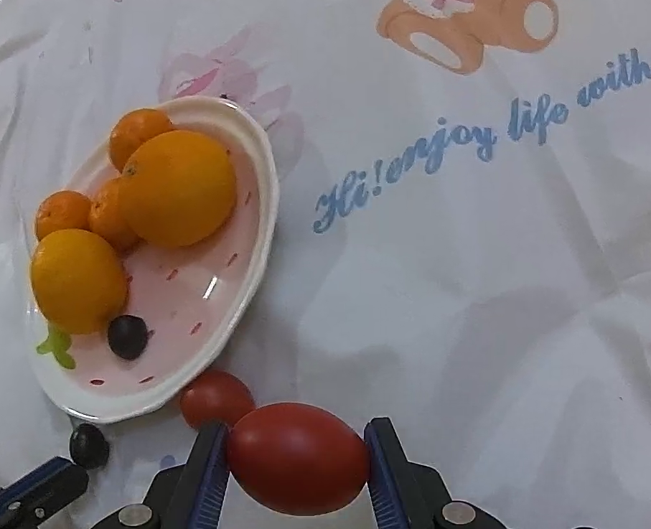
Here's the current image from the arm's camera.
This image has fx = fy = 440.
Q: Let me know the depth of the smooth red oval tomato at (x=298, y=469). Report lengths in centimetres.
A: 9.7 cm.
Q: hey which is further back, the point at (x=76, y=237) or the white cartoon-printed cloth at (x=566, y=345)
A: The point at (x=76, y=237) sits farther back.
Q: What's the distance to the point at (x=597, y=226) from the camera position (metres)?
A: About 0.151 m.
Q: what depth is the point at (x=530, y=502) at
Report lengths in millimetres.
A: 122 mm from the camera.
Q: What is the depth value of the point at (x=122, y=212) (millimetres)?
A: 214 mm or so.
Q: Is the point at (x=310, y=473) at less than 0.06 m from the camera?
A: no
